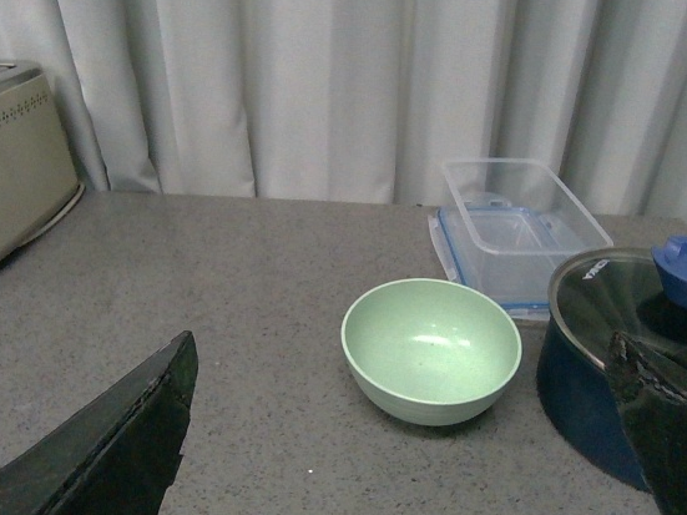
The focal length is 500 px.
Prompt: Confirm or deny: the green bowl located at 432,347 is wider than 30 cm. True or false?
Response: False.

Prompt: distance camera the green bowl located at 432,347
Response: 0.431 m or so.

